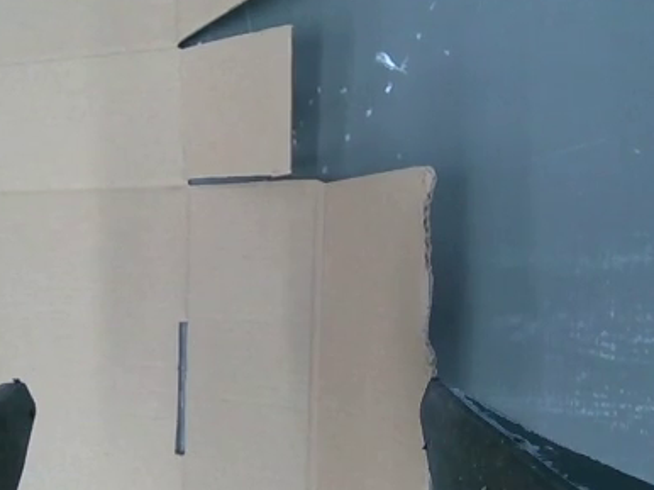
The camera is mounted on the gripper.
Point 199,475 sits 0.28 metres from the camera.
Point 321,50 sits 0.28 metres from the camera.
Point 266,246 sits 0.28 metres from the camera.
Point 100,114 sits 0.30 metres from the camera.
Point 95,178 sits 0.30 metres from the camera.
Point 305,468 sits 0.27 metres from the camera.
